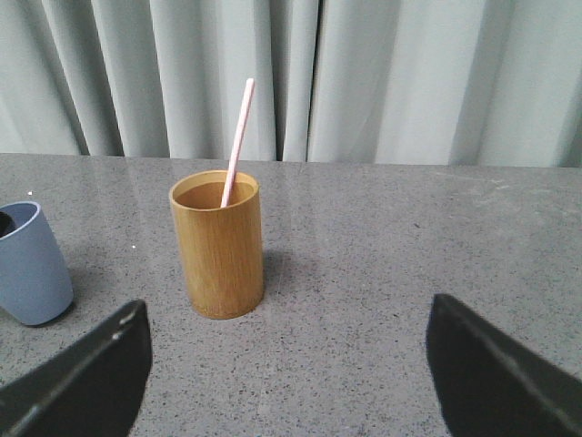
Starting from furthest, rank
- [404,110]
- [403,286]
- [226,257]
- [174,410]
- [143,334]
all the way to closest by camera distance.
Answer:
[404,110]
[403,286]
[226,257]
[174,410]
[143,334]

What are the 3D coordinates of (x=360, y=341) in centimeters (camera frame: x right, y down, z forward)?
(6.8, 12.6, 42.1)

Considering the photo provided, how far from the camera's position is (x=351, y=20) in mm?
653

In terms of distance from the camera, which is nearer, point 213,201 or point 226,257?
point 226,257

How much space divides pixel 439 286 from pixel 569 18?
1.477 feet

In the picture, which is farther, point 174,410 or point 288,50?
point 288,50

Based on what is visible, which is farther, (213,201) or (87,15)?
(87,15)

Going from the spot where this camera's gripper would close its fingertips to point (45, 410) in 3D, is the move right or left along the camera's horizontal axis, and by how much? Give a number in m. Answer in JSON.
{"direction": "left", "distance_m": 0.038}

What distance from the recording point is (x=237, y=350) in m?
0.414

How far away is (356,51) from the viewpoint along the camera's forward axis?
2.237 feet

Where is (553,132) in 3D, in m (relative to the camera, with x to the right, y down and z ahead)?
(0.420, -0.119, 0.716)

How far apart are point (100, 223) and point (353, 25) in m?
0.455

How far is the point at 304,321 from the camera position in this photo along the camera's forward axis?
444 millimetres

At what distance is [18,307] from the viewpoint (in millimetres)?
432

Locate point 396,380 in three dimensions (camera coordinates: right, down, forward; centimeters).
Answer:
(9.2, 14.7, 38.5)

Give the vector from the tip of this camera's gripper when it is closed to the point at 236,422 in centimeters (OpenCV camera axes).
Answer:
(-4.3, 13.6, 23.6)

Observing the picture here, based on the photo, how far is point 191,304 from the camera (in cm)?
45.9

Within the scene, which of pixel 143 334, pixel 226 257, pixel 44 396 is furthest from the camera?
pixel 226 257

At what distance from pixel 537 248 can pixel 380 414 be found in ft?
1.032

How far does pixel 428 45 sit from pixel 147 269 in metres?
0.511

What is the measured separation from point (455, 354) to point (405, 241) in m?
0.476

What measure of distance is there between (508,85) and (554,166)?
0.513ft

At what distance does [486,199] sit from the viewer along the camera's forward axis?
647 millimetres

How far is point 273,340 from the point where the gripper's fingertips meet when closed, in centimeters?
32.2

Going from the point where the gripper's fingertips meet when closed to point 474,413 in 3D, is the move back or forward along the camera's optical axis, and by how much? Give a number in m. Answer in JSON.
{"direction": "back", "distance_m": 0.025}

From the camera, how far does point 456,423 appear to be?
9.9 cm

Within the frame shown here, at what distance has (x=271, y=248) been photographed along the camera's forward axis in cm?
55.4
